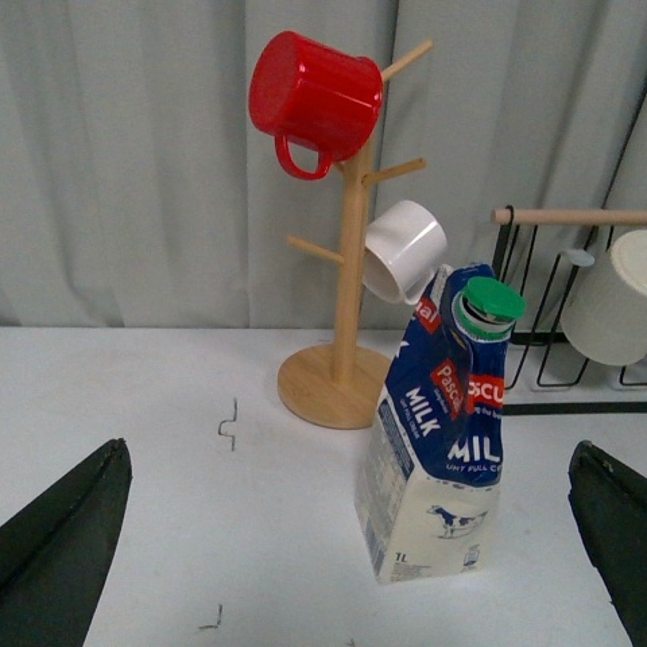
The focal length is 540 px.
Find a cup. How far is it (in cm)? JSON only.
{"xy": [316, 97], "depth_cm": 34.5}
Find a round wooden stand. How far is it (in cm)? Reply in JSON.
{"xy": [322, 401], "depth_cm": 50.8}
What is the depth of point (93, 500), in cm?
8.4
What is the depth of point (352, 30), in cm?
43.6
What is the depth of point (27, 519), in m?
0.076
